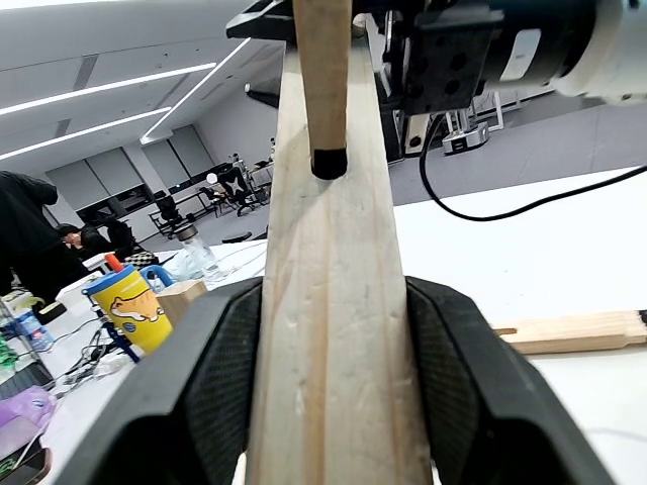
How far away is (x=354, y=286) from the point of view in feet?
0.278

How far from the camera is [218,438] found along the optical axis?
60mm

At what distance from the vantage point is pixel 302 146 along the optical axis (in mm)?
107

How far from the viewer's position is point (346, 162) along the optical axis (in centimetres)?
9.9

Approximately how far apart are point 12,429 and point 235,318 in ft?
2.638

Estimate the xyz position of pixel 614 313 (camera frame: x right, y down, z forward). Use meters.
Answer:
(0.284, 0.049, 0.304)

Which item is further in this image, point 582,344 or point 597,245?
point 597,245

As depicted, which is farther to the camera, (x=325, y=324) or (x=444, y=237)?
(x=444, y=237)

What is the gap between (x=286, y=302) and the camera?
0.083m

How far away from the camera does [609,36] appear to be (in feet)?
0.521

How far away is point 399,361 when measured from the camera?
0.250 feet

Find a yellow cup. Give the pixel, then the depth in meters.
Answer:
(131, 303), 0.551 meters

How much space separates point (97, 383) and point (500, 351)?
0.868 m

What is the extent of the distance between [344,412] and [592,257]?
483mm

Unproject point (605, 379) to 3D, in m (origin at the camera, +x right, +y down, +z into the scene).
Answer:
(0.245, 0.102, 0.271)

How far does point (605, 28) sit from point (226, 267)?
1003 mm

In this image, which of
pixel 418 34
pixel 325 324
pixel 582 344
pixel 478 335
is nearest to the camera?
pixel 478 335

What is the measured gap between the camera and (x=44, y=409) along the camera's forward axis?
24.34 inches
